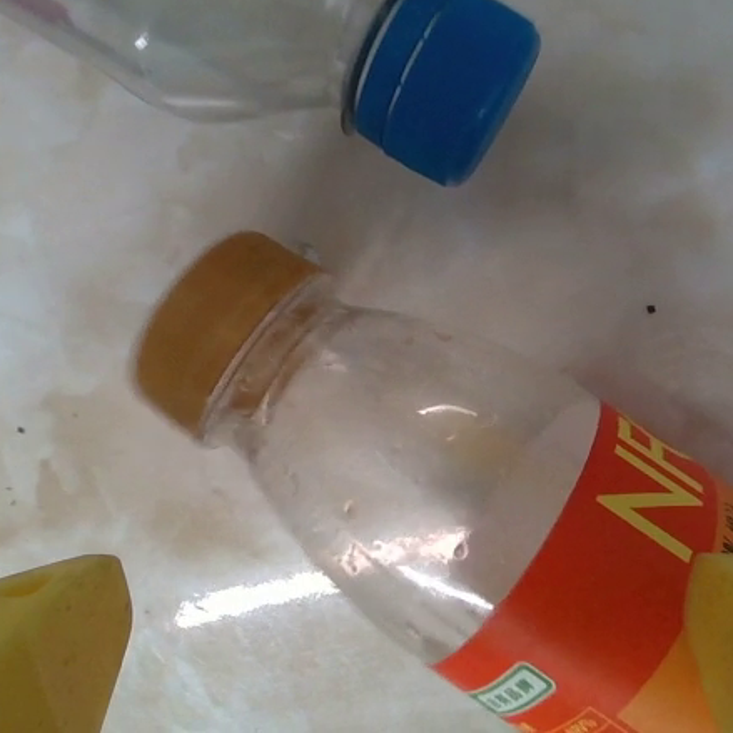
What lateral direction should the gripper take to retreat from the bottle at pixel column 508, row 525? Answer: left
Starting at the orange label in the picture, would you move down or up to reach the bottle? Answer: up
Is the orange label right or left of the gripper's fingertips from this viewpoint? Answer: right
